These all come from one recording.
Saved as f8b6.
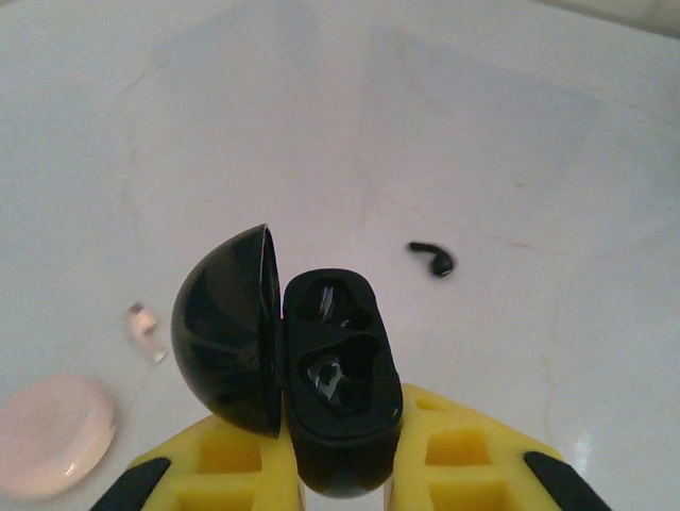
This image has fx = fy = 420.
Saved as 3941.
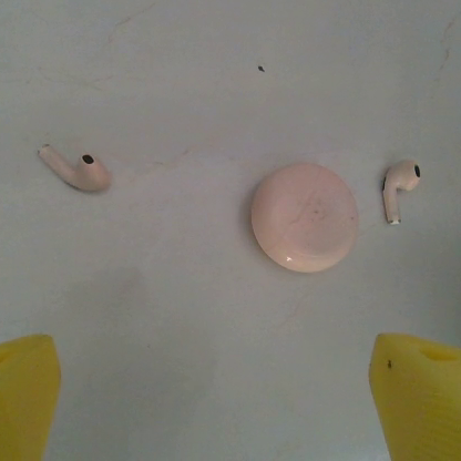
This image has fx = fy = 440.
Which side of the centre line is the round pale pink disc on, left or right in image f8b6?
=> Left
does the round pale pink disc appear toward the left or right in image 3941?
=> Right
